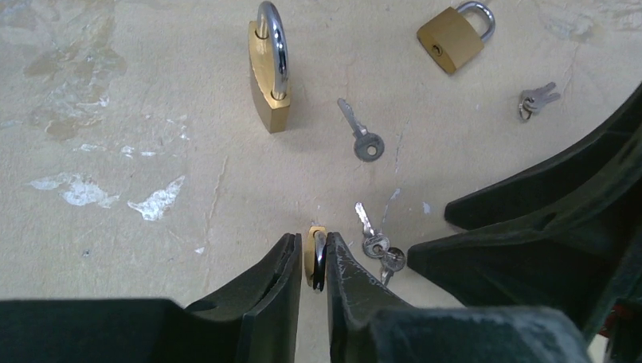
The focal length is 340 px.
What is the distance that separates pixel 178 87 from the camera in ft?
0.654

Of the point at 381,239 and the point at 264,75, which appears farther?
the point at 381,239

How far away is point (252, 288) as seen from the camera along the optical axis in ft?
0.277

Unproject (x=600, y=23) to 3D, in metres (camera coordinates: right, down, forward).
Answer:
(0.224, -0.126, 0.265)

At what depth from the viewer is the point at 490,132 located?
0.230m

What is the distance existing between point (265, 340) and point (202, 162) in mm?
145

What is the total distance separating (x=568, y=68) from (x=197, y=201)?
0.280 metres

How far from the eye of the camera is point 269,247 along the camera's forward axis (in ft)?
0.633

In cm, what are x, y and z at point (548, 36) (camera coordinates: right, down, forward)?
(17.3, -11.1, 25.3)

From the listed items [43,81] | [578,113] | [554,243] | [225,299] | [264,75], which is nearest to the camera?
[225,299]

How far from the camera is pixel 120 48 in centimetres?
19.8

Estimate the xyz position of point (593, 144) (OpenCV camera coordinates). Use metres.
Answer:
(0.116, -0.016, 0.140)

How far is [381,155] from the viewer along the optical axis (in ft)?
0.701

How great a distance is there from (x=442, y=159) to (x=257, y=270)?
0.161 metres

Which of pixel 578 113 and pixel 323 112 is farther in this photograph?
pixel 578 113

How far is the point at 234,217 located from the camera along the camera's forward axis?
0.193 metres

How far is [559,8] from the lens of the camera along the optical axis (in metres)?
0.260

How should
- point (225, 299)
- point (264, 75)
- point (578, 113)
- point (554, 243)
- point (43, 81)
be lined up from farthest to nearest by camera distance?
point (578, 113)
point (43, 81)
point (264, 75)
point (554, 243)
point (225, 299)

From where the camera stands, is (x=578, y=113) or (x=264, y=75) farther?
(x=578, y=113)

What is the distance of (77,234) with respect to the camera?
0.178 m

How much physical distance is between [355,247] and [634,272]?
0.128 m

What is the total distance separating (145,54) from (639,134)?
0.227 meters
